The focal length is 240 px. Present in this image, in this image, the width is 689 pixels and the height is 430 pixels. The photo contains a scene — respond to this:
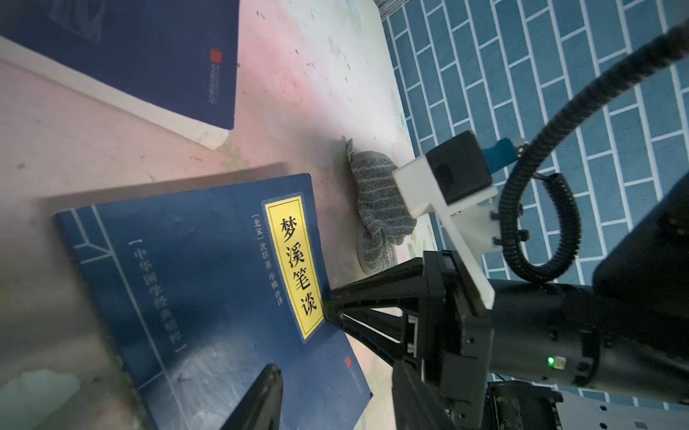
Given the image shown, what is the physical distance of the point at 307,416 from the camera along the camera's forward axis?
0.514 ft

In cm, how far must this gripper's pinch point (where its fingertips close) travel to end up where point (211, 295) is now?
7.0

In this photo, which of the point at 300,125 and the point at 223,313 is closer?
the point at 223,313

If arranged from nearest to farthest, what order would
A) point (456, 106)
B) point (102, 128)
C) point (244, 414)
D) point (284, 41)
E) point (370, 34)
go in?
point (244, 414) → point (102, 128) → point (284, 41) → point (370, 34) → point (456, 106)

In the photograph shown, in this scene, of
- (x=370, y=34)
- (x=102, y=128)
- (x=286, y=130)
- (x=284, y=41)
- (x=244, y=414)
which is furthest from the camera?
(x=370, y=34)

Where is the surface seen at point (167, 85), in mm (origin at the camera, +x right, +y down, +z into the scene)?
(-80, -64, 114)

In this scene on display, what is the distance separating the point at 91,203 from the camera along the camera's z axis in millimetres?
96

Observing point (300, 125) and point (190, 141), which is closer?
point (190, 141)

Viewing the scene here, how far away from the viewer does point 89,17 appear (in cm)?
9.8

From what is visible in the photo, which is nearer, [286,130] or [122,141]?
[122,141]

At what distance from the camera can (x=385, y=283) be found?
172 millimetres

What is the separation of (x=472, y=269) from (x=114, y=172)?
0.168m

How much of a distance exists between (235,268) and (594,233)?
2.251ft

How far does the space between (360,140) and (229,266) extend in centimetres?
25.1

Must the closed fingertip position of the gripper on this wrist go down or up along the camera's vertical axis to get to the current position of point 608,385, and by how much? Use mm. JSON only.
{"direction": "down", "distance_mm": 21}

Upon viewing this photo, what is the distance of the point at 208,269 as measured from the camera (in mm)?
120

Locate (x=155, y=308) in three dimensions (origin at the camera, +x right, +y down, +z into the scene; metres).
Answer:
(-0.076, 0.031, 0.101)

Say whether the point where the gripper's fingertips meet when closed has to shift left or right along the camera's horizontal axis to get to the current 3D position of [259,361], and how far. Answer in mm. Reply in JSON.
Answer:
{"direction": "left", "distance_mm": 44}

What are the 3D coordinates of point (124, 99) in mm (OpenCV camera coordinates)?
(-93, -54, 106)

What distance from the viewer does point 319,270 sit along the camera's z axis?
18.3 centimetres

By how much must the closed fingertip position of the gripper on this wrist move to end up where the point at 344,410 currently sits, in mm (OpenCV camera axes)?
(6, 79, 90)

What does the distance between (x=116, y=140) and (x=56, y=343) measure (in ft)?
0.254

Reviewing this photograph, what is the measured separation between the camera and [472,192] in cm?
11.5

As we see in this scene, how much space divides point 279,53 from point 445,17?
54.6 centimetres

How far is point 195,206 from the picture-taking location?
11.8 cm

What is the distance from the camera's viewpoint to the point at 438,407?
0.067 m

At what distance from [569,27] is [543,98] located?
4.57 inches
